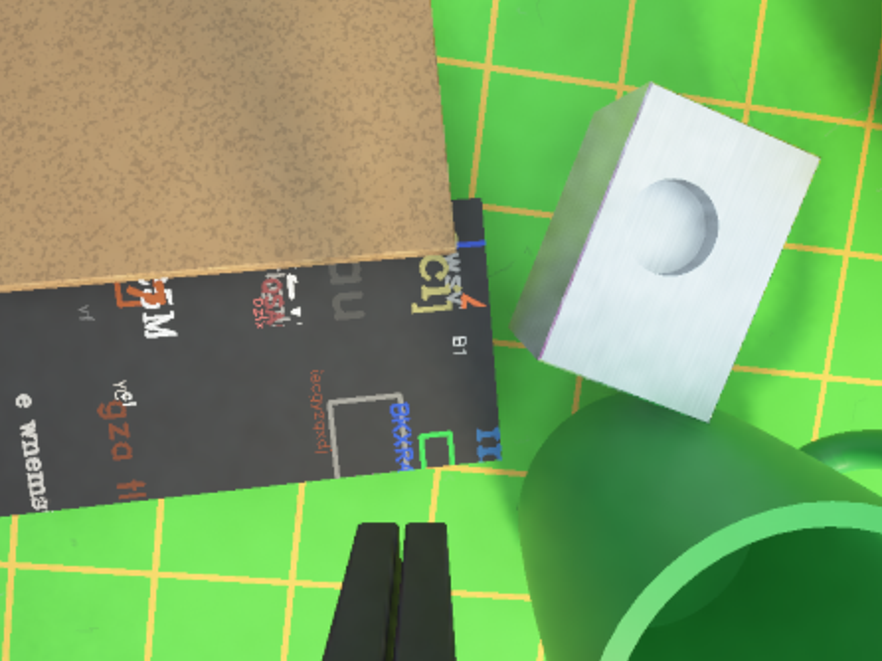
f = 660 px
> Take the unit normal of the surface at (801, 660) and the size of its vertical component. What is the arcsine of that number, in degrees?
2°.
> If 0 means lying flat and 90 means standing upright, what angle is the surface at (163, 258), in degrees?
16°.
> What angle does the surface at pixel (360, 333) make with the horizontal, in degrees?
0°.
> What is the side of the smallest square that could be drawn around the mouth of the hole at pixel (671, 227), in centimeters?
2 centimeters.
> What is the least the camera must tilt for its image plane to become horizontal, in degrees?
10°.
